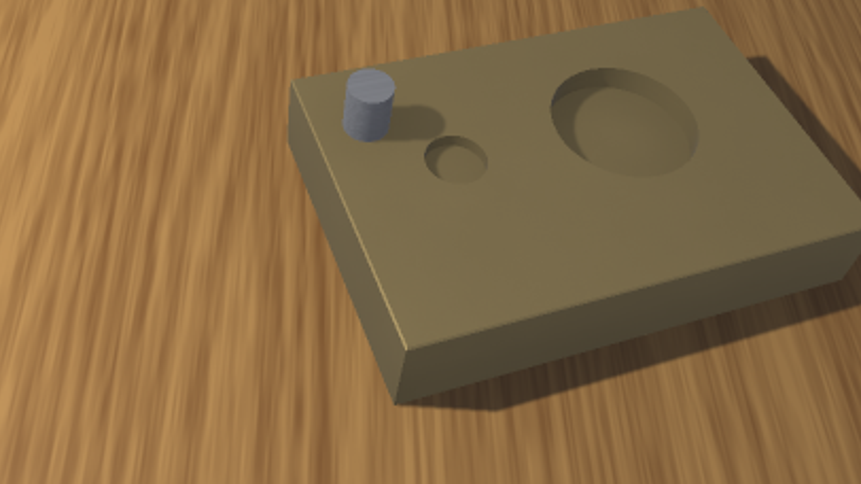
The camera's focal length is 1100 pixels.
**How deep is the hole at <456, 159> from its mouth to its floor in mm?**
4 millimeters

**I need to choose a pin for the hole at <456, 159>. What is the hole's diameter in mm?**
17 millimeters

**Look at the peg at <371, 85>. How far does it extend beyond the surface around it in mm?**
15 millimeters

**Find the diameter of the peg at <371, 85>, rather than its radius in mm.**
13 millimeters

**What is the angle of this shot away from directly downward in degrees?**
38 deg

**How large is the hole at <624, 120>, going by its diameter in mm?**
42 millimeters

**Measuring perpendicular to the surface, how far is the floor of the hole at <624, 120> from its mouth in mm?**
8 millimeters

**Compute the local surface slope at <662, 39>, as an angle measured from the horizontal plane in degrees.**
0 deg

